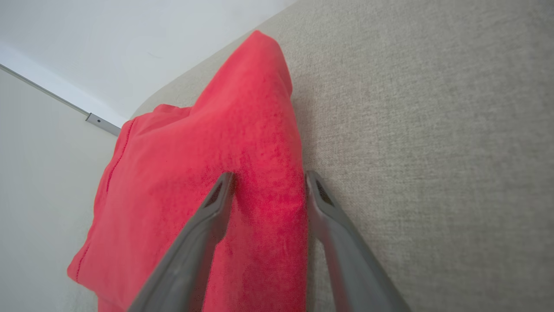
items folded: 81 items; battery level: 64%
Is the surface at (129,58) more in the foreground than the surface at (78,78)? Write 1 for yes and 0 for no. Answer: 1
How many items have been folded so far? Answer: 81 items have been folded so far.
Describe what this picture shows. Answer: A gripper's two dark fingers are positioned around the edge of a red piece of fabric that lies against a grey-beige textured surface, with a pale surface on the left.
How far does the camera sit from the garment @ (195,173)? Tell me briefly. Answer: About 0.140 m.
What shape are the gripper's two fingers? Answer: They are long and narrow, tapering toward the tips.
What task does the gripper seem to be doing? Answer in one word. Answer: Grasping
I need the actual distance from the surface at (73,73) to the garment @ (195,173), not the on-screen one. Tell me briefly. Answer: Just about 0.920 m.
